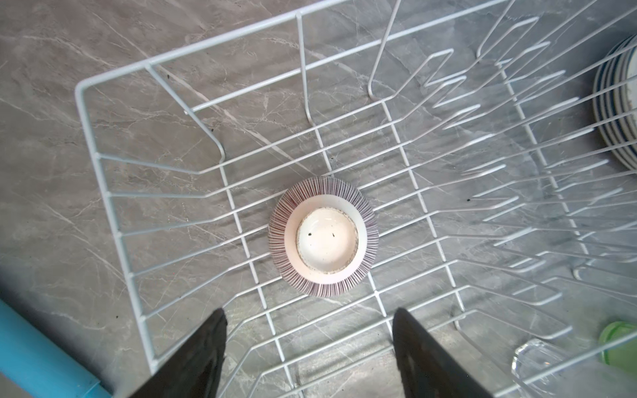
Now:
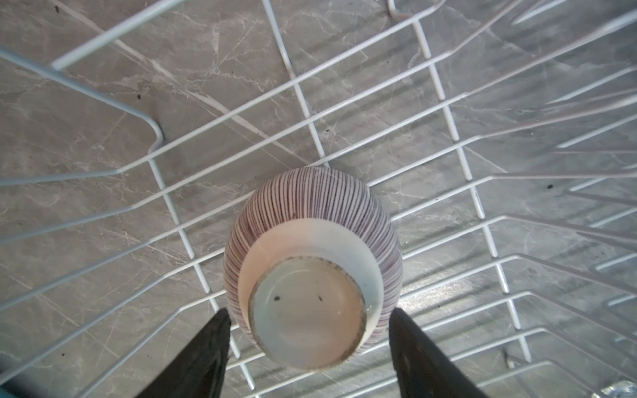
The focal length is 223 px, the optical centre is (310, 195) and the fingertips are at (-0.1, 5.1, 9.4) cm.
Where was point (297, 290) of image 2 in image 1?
[321, 231]
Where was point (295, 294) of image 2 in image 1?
[319, 233]
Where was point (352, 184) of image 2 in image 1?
[349, 185]
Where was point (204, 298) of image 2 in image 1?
[245, 262]
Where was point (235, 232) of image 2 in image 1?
[281, 204]
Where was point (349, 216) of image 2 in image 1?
[348, 196]
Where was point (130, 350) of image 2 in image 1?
[173, 313]
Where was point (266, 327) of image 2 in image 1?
[304, 248]
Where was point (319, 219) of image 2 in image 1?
[333, 195]
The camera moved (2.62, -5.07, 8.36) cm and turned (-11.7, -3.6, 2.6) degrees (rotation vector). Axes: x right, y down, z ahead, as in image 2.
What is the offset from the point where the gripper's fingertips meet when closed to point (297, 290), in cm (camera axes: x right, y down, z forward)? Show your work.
Match in image 1: (321, 231)
Lens distortion: small
Without the rotation = (321, 231) rotated by (11.7, 3.6, -2.6) degrees = (336, 184)
Shift in y = 184 - 290 = -106 px
Pixels from centre = 184 - 195 = -11 px
Depth = (focal length * move down - pixels from centre * move ahead) / shift = (223 * (-5.07) - (-11) * 8.36) / (-106) = (-1130.61 - (-91.96)) / (-106) = -1038.65 / (-106) = 9.8 cm
Right of the camera ~ -0.6 cm
Down from the camera ~ 3.9 cm
Offset = (right, down, depth) - fingertips = (-0.6, 3.9, 9.8) - (-0.1, 5.1, 9.4) = (-0.5, -1.2, 0.4) cm
Is that point where the fingertips would close? maybe
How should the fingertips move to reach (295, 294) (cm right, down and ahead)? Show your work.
Match in image 1: (319, 233)
Lens distortion: small
Without the rotation = (319, 233) rotated by (11.7, 3.6, -2.6) degrees = (334, 186)
Shift in y = 186 - 294 = -108 px
Pixels from centre = 186 - 195 = -9 px
Depth = (focal length * move down - pixels from centre * move ahead) / shift = (223 * (-5.07) - (-9) * 8.36) / (-108) = (-1130.61 - (-75.24)) / (-108) = -1055.37 / (-108) = 9.8 cm
Right of the camera ~ -0.7 cm
Down from the camera ~ 4.0 cm
Offset = (right, down, depth) - fingertips = (-0.7, 4.0, 9.8) - (-0.1, 5.1, 9.4) = (-0.6, -1.1, 0.4) cm
Is that point where the fingertips would close? maybe
